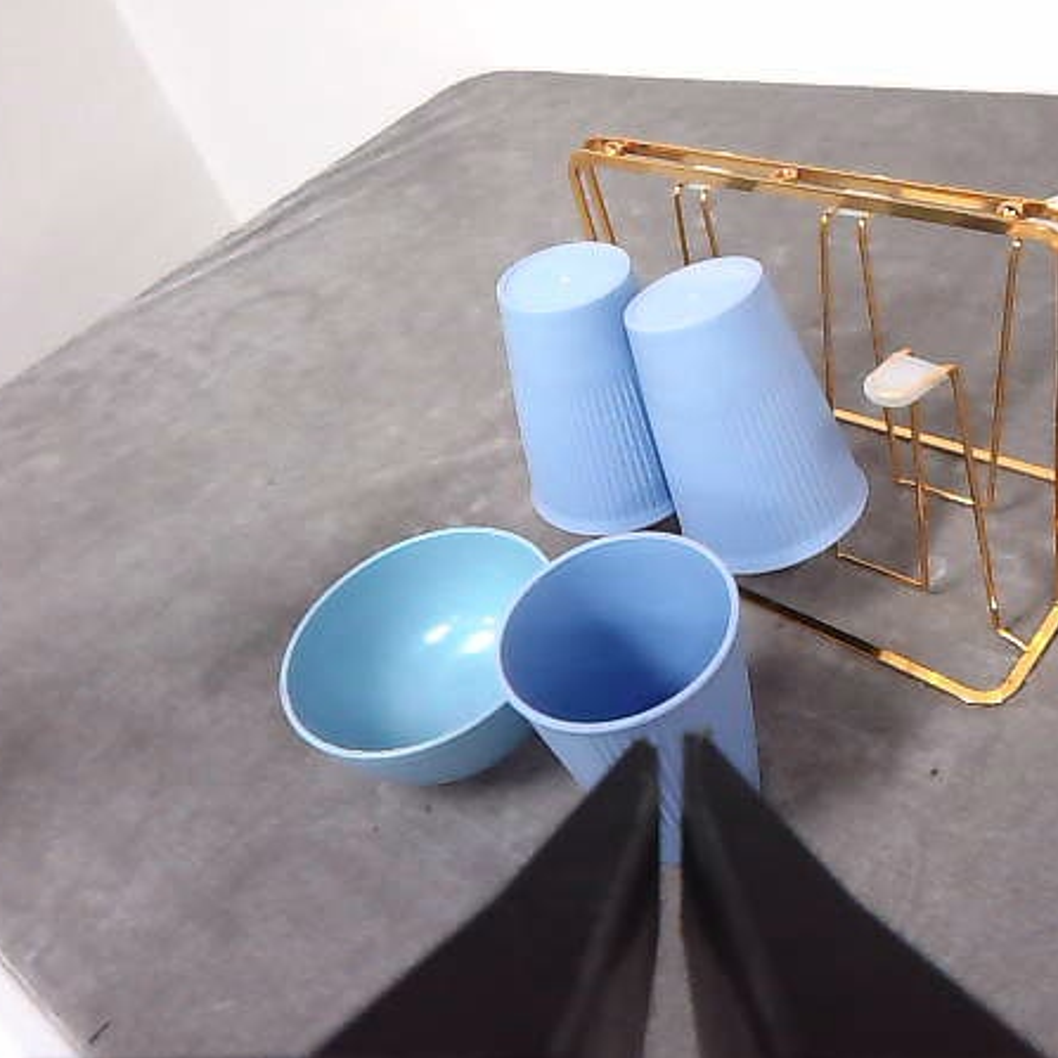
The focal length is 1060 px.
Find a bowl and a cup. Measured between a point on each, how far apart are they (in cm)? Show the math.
Bowl: at (391, 685), depth ≈ 48.0 cm
Cup: at (623, 640), depth ≈ 37.6 cm
Offset in the image plane ≈ 11.3 cm
Depth offset = 48.0 − 37.6 = 10.4 cm
Distance = √(offset in the image plane² + depth offset²) = √(11.3² + 10.4²) = 15.4 cm
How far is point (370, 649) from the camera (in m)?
0.48
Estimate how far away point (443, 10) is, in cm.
106.5
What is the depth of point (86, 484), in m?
0.70
